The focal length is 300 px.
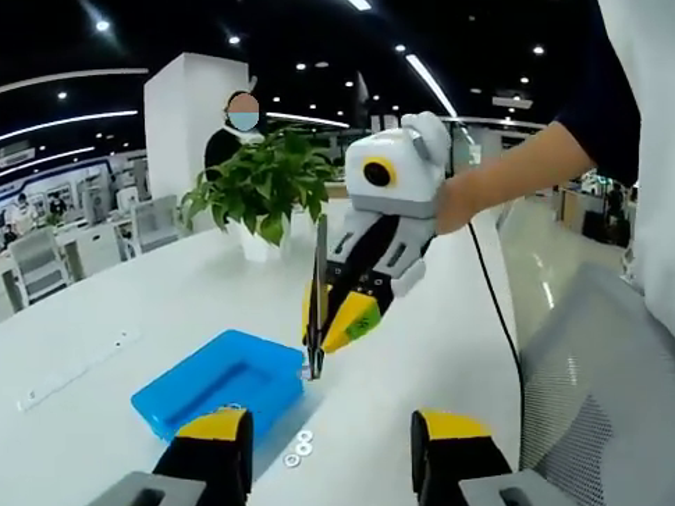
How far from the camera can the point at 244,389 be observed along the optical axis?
0.310m

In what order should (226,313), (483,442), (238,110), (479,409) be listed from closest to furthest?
(483,442) < (479,409) < (226,313) < (238,110)

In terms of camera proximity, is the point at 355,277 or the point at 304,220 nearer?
the point at 355,277

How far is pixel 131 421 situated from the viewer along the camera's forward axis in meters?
0.239

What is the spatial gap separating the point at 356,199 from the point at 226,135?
1.482 metres

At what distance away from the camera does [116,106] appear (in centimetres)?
342.0

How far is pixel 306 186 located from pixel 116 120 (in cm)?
548.3

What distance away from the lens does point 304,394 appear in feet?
1.014

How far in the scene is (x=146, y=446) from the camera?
21.0 cm

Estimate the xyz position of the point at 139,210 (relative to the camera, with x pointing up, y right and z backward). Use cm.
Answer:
(41.8, -173.7, -216.7)

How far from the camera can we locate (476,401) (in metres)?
0.274

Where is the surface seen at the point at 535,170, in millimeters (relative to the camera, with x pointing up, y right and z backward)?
(95, 213, -258)

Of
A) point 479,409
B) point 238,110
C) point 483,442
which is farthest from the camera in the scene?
point 238,110

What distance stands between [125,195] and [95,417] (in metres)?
3.467

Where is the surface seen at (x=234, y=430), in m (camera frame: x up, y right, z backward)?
(-0.059, -0.035, -0.081)

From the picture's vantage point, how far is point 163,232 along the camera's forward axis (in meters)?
2.397

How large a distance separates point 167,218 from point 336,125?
4.175m

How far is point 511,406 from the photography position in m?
0.254

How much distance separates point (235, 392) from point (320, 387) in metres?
0.103

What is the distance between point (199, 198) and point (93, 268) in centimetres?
216.6

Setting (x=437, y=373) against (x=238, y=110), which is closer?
(x=437, y=373)

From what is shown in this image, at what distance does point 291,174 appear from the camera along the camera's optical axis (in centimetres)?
67.2

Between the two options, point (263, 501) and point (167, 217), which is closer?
point (263, 501)
